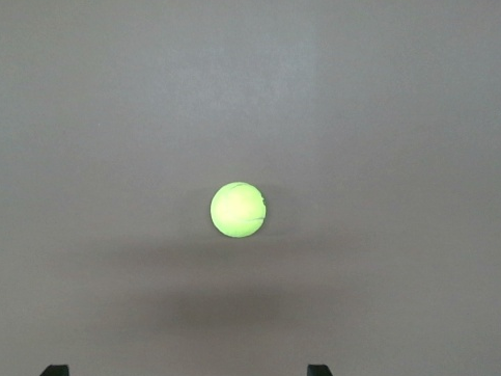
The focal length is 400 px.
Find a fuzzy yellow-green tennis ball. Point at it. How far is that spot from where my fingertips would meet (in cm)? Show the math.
Where the fingertips would meet: at (189, 371), depth: about 16.4 cm
Fuzzy yellow-green tennis ball: at (238, 204), depth: about 47.4 cm
Ahead = object depth - fingertip depth = 47.4 - 16.4 = 31.0 cm
Right of the fingertips: about 3.8 cm
Down from the fingertips: about -8.0 cm
Total distance = sqrt(ahead^2 + right^2 + down^2) = sqrt(31.0^2 + 3.8^2 + (-8.0)^2) = 32.2 cm
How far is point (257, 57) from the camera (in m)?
0.479
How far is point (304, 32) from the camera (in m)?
0.472
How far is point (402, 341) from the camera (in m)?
0.530
